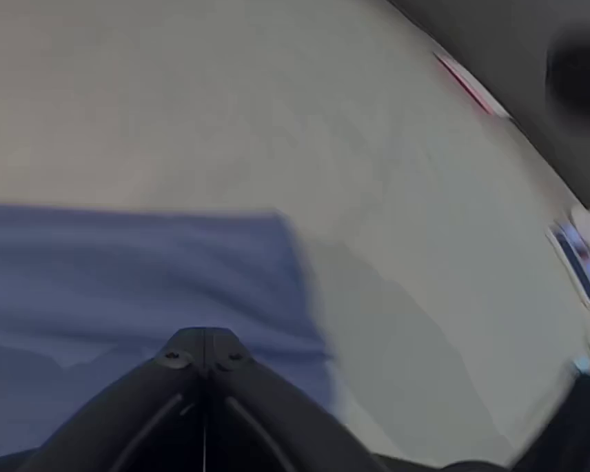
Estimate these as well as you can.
<question>What's the depth to pixel (324, 46)? I need it in centimetres.</question>
<answer>In this image, the depth of pixel (324, 46) is roughly 59.2 centimeters.</answer>
<question>Let me know whether pixel (167, 116) is farther from the camera than 20 centimeters.</question>
<answer>Yep</answer>
<question>How far from the camera would you say pixel (473, 302) is? I need it in centimetres.</question>
<answer>The estimated depth of pixel (473, 302) from the camera is 39.5 centimeters.</answer>
<question>From where the camera sits, does pixel (368, 70) lie nearer than pixel (373, 27)?</question>
<answer>Yep</answer>
<question>Work out whether pixel (166, 128) or pixel (171, 32) is the more distant one.</question>
<answer>Between pixel (166, 128) and pixel (171, 32), the greater distance from the camera belongs to pixel (171, 32).</answer>
